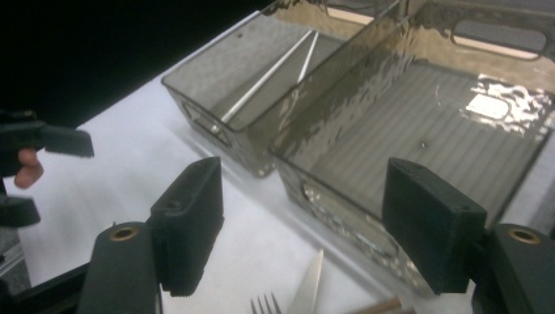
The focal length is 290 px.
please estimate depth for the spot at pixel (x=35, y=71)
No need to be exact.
approximately 50 cm
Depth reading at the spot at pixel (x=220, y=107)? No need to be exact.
approximately 39 cm
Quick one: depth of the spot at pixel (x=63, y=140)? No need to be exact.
approximately 25 cm
